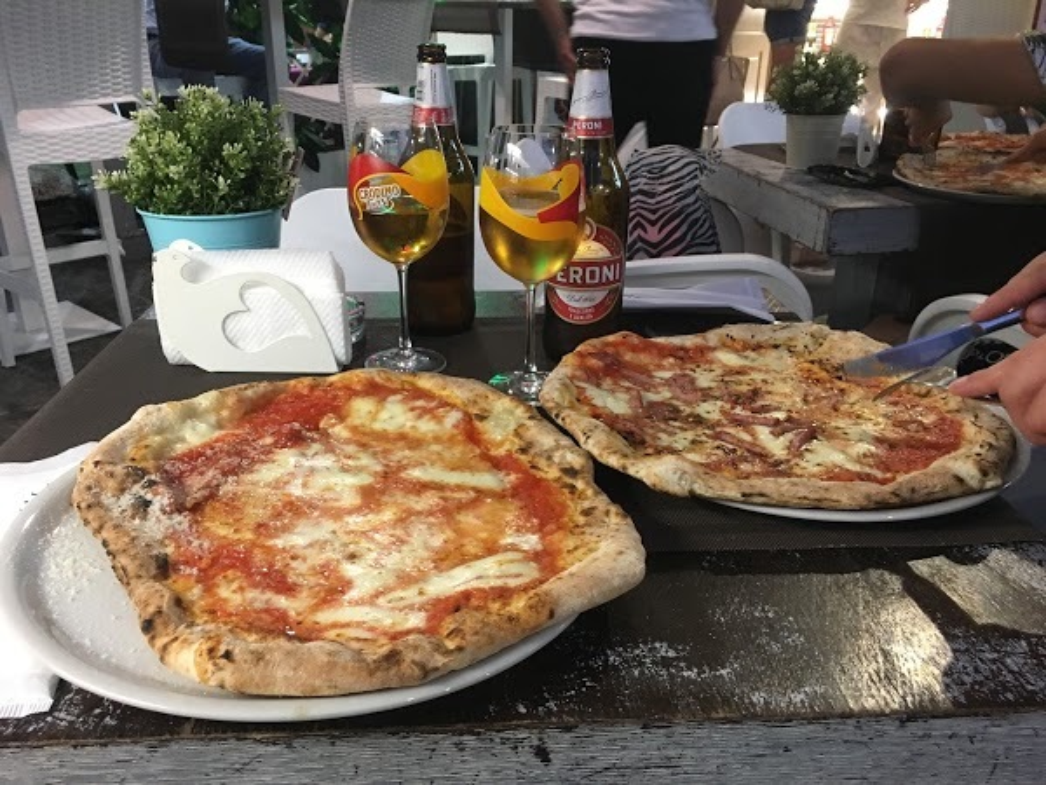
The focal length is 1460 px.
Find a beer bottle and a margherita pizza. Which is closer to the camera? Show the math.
Beer bottle: at (604, 220), depth ≈ 119.0 cm
Margherita pizza: at (351, 527), depth ≈ 88.2 cm
Comparison: 88.2 < 119.0
Closer: margherita pizza
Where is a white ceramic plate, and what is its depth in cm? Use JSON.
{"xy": [903, 511], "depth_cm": 91.4}
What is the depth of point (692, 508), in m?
0.944
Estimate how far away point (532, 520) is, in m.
0.903
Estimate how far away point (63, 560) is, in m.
0.844
